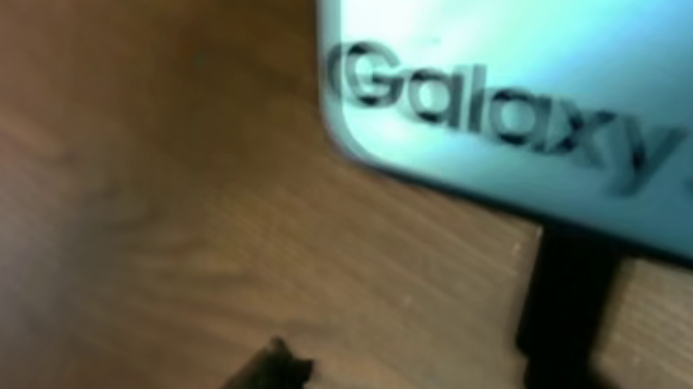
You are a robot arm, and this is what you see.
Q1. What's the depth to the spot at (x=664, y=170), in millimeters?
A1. Roughly 60 millimeters.

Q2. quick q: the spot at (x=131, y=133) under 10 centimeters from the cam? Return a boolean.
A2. false

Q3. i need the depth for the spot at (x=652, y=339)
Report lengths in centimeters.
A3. It's 21.6 centimeters away.

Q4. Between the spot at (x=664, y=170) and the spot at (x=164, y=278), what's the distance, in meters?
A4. Roughly 0.285 meters in a straight line.

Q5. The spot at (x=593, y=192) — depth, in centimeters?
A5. It's about 6.6 centimeters away.

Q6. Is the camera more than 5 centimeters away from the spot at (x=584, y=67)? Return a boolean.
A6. true

